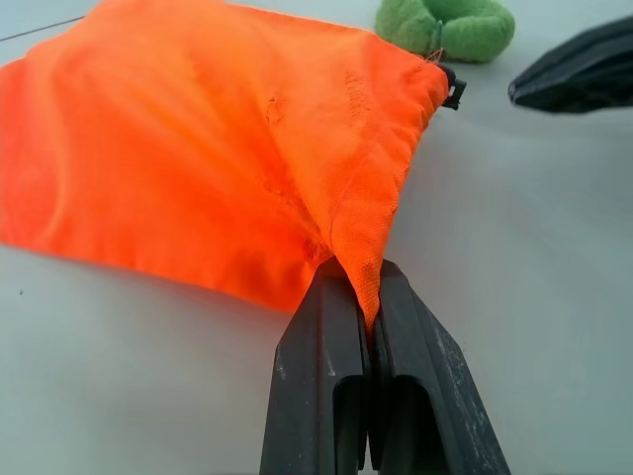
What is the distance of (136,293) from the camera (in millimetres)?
127

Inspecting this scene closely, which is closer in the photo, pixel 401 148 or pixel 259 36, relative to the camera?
pixel 401 148

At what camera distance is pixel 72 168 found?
0.141 m

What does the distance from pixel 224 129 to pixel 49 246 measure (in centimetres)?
7.4

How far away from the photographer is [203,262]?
0.123 meters

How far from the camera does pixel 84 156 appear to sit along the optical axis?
0.142 m

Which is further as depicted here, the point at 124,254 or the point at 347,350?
the point at 124,254

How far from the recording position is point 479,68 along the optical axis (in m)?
0.237

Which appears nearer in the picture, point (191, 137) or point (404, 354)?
point (404, 354)

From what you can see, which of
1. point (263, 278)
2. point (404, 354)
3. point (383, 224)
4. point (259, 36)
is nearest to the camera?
point (404, 354)

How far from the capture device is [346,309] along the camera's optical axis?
7.1 cm

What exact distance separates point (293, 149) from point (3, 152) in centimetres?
12.8

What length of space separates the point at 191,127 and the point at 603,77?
0.148 metres

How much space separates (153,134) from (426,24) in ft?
0.547

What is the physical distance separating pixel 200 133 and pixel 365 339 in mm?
97

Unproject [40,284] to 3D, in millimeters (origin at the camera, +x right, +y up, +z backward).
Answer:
(-94, -16, -131)

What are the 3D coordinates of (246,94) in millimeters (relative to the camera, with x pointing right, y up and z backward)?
(-24, 49, -132)

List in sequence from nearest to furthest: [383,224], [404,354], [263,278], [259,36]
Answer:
[404,354] < [383,224] < [263,278] < [259,36]

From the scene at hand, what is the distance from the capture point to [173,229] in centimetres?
12.9

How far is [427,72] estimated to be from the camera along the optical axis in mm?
145

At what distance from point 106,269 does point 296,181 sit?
0.246 ft

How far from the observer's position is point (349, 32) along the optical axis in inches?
6.38

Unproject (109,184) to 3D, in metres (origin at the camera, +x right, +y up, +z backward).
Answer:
(-0.074, 0.019, -0.137)
